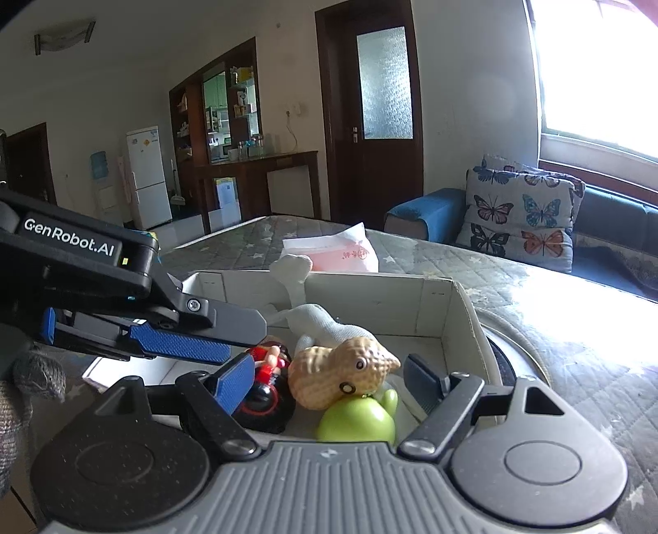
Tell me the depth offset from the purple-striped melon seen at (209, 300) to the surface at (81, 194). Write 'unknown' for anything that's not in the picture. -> unknown
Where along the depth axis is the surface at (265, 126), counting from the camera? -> 2.62 m
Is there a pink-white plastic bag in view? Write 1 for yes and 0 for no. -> 1
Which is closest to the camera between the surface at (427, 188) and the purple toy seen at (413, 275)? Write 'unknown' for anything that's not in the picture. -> unknown
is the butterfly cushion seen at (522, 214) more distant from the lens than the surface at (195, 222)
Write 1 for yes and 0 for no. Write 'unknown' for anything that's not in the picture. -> 0
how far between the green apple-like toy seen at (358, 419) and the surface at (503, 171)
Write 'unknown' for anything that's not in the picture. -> 1.57 m
